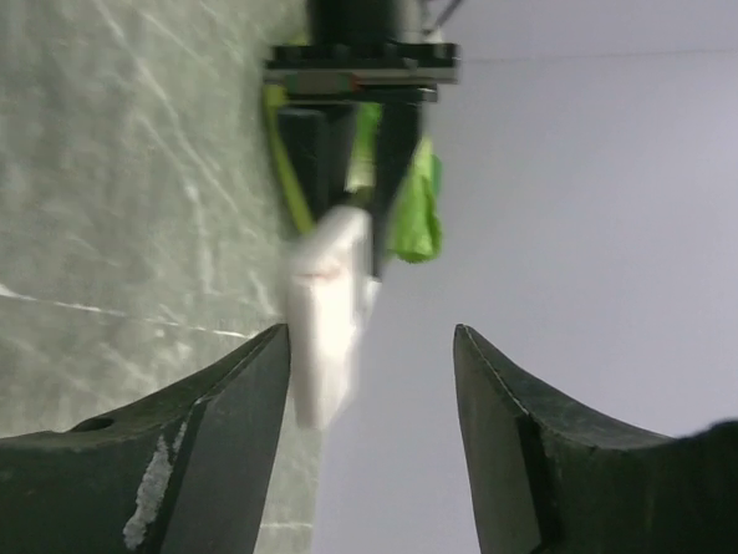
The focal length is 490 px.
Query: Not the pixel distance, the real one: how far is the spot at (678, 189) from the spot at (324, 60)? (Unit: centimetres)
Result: 75.7 cm
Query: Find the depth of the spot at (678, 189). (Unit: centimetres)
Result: 75.6 cm
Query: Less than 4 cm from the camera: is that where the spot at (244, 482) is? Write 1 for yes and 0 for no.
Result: 0
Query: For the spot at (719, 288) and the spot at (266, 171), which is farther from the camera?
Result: The spot at (719, 288)
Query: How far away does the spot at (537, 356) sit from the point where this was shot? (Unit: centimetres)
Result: 76.6 cm
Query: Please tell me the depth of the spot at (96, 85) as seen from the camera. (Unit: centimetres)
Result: 31.7 cm
